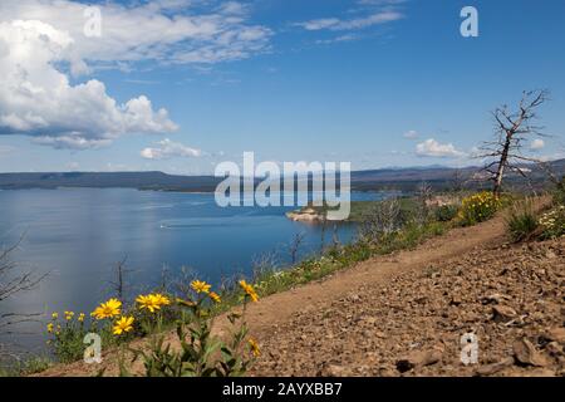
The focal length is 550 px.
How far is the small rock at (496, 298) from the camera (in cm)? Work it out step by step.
Edge pixels: (481, 298), (509, 298)
True span ~ 28.9 cm
Span in pixels = 509 - 481 = 28 px
Distance = focal length * true span / span in pixels = 550 * 28.9 / 28 = 567.7 cm
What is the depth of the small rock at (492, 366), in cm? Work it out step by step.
Edge pixels: (474, 374), (514, 361)
True span ~ 29.9 cm
Span in pixels = sqrt((514 - 474)**2 + (374 - 361)**2) = 42 px
Distance = focal length * true span / span in pixels = 550 * 29.9 / 42 = 391.5 cm
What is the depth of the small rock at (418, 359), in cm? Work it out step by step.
Edge pixels: (395, 366), (441, 353)
True span ~ 37.8 cm
Span in pixels = sqrt((441 - 395)**2 + (366 - 353)**2) = 48 px
Distance = focal length * true span / span in pixels = 550 * 37.8 / 48 = 433.1 cm
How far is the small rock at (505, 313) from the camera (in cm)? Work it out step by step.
Edge pixels: (492, 313), (516, 313)
True span ~ 22.4 cm
Span in pixels = 516 - 492 = 24 px
Distance = focal length * true span / span in pixels = 550 * 22.4 / 24 = 513.3 cm
